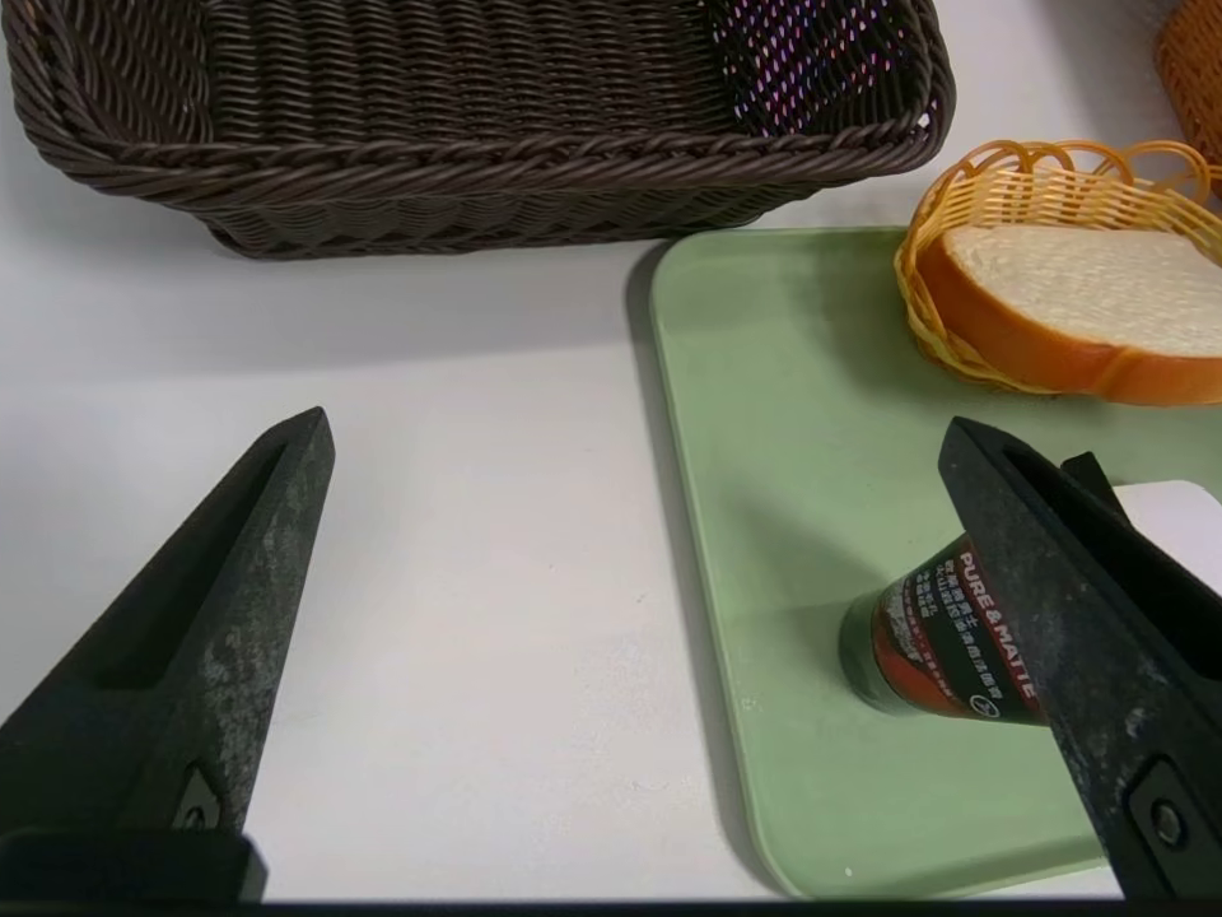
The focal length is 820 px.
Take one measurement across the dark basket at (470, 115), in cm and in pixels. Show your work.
Real span ≈ 28.4 cm
Opposite edges: (23, 129), (948, 129)
Apparent span = 948 - 23 = 925 px
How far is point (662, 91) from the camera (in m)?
0.382
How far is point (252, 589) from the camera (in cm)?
9.0
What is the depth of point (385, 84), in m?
0.356
